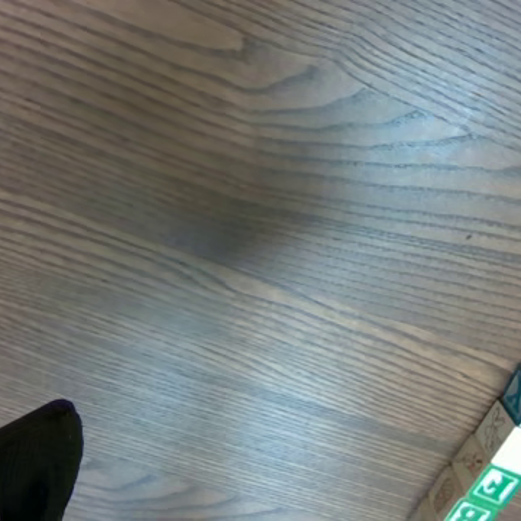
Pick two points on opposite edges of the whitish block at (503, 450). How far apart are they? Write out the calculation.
Actual span: about 3.0 cm
Opposite edges: (493, 465), (520, 427)
Span in pixels = sqrt((520 - 493)^2 + (465 - 427)^2) = 47 px
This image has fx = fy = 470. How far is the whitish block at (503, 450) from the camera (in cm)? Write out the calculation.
Depth = focal length * actual span / span in pixels = 470 * 3.0 / 47 = 30.0 cm
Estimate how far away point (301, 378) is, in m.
0.304
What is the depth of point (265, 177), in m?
0.264
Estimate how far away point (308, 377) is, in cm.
30.4
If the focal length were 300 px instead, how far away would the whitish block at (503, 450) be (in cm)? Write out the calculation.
Depth = focal length * actual span / span in pixels = 300 * 3.0 / 47 = 19.1 cm
